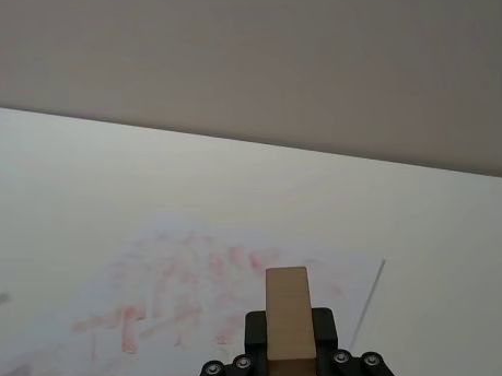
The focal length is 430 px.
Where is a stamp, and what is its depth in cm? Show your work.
Pixel: (290, 327)
Edges: (267, 335), (314, 333)
Size in pixels = sqrt((314 - 267)^2 + (335 - 333)^2) = 47 px
Real size: about 1.8 cm
Depth = focal length * real size / size in pixels = 430 * 1.8 / 47 = 16.5 cm
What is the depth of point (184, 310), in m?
0.296
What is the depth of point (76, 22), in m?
0.526
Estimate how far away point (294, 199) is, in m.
0.397
